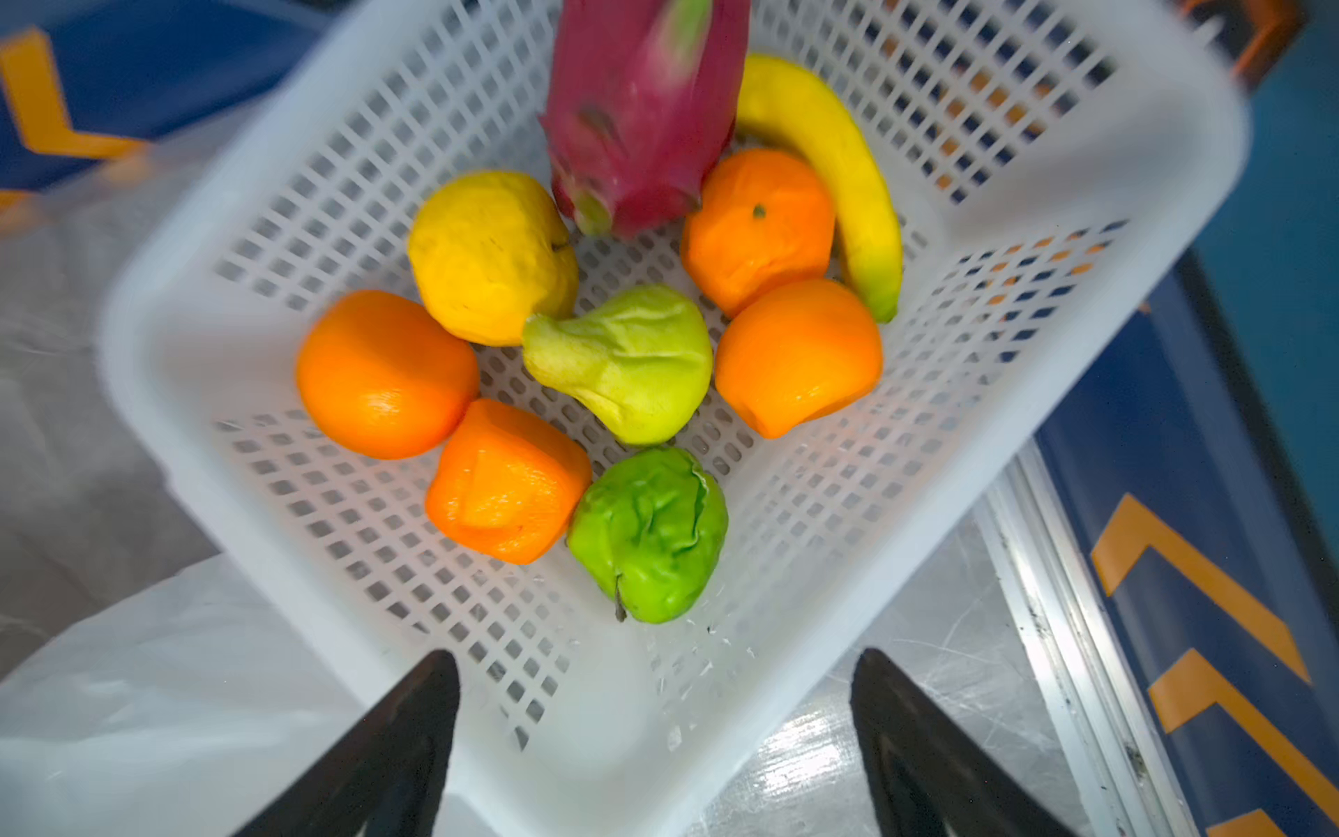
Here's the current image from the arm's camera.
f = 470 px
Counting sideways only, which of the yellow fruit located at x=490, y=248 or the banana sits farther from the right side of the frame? The yellow fruit
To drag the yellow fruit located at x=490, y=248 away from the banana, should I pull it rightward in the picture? No
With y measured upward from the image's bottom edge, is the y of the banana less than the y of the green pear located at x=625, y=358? No
